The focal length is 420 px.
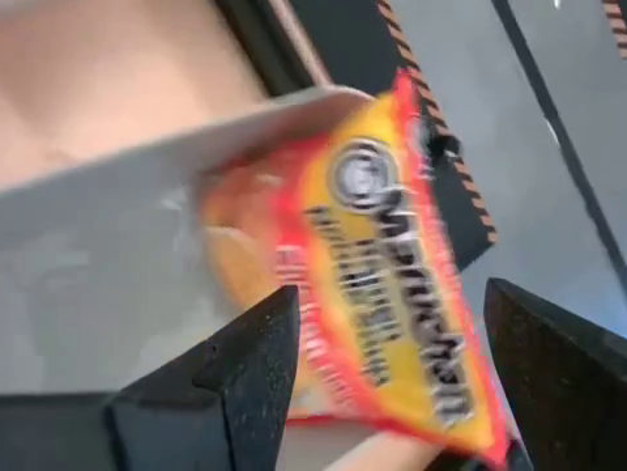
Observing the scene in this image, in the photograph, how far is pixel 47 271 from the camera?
18.5 cm

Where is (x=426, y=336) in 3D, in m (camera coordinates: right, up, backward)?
(0.040, -0.036, -0.148)

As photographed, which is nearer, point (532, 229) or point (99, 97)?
point (99, 97)

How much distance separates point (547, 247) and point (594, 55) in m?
0.722

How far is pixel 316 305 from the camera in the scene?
0.517 feet

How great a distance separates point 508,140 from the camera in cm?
123.1

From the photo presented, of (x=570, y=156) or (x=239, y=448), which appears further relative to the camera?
(x=570, y=156)

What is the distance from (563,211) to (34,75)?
1469 millimetres

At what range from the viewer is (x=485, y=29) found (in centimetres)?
119.6

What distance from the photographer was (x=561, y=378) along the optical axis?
0.228ft

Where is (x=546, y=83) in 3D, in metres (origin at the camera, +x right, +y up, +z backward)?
(0.749, 0.490, -1.302)

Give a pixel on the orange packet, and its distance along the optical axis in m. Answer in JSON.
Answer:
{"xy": [375, 262], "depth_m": 0.150}

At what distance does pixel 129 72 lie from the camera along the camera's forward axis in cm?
19.7

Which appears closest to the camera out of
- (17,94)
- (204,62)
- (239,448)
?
(239,448)

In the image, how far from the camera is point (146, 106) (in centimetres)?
20.0

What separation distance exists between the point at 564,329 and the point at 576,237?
1.515 metres

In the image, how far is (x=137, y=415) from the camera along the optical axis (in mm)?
40

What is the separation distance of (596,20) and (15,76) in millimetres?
1798
